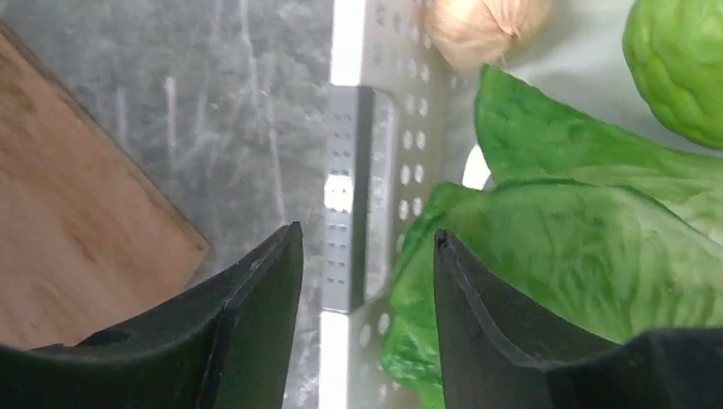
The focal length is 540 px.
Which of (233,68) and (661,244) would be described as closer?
(661,244)

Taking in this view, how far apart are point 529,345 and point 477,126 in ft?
0.374

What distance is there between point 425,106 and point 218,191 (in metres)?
0.142

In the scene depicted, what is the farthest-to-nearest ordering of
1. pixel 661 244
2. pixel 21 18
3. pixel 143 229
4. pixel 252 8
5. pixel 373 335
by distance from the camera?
1. pixel 21 18
2. pixel 143 229
3. pixel 252 8
4. pixel 373 335
5. pixel 661 244

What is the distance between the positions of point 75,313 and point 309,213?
17.4 cm

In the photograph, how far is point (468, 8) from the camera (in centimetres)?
20.2

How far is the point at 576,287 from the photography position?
14.4cm

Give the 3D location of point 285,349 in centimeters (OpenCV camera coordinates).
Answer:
(-1.7, 3.3, 12.8)

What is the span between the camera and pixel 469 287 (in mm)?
99

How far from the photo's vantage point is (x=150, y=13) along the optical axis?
323mm

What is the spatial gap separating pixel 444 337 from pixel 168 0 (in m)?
0.284

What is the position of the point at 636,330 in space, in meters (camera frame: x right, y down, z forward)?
(0.073, 0.033, 0.142)

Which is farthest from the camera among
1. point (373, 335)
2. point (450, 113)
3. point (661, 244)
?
point (450, 113)

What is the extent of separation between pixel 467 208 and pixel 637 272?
0.158 ft

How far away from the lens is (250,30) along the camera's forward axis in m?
0.296

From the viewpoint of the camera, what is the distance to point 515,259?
147mm

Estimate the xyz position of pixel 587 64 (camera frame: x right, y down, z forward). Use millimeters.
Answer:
(99, -61, 229)

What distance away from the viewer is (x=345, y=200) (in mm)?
190

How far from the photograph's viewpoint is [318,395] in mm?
299

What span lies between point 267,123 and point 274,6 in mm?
63

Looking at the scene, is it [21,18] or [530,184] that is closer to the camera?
[530,184]

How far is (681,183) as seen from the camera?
0.155 meters

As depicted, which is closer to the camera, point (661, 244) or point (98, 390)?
point (98, 390)
